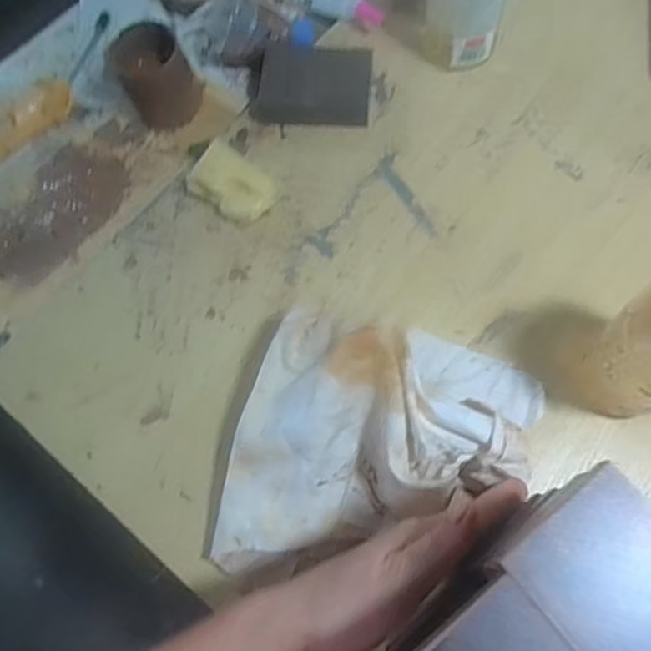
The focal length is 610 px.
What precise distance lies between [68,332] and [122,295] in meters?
0.049

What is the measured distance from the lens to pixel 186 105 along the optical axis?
0.553 m

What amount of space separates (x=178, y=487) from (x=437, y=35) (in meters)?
0.432

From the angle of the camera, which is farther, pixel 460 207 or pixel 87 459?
pixel 460 207

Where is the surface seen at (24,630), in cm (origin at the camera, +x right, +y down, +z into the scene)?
(-61.7, 62.4, 132.6)

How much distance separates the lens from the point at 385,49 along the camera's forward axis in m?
0.570

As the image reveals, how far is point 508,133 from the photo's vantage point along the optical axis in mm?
528

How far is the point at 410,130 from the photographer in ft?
1.772

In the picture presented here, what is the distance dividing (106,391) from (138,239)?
0.424 feet

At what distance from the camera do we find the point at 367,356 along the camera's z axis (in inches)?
15.75

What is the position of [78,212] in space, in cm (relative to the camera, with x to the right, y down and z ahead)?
(-21.5, -10.0, 54.2)

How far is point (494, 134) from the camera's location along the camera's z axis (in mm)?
530

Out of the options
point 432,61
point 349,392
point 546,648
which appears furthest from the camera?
point 432,61

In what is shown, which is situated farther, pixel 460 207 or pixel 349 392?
pixel 460 207

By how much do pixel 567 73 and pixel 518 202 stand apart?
0.467ft

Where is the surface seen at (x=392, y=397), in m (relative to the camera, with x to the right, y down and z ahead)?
(0.043, 0.045, 0.390)

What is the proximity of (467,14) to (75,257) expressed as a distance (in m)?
0.382

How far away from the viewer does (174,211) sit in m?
0.524

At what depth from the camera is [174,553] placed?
0.436m

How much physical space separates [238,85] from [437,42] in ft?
0.639

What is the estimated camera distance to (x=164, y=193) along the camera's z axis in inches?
21.00

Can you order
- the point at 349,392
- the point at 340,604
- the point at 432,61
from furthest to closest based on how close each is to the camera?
the point at 432,61 > the point at 349,392 > the point at 340,604

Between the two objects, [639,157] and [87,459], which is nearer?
[87,459]
